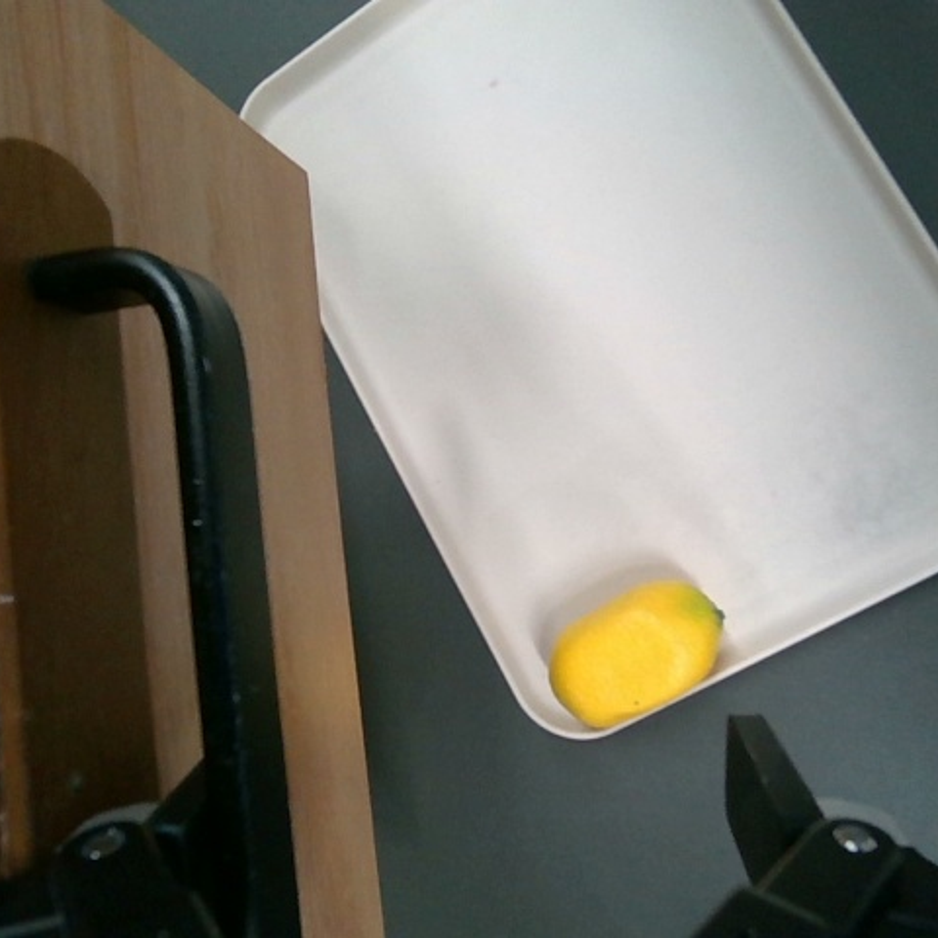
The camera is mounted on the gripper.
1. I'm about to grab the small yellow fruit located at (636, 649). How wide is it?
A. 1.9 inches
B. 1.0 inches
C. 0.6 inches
A
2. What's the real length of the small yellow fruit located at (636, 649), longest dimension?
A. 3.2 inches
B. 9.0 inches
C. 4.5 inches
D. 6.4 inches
A
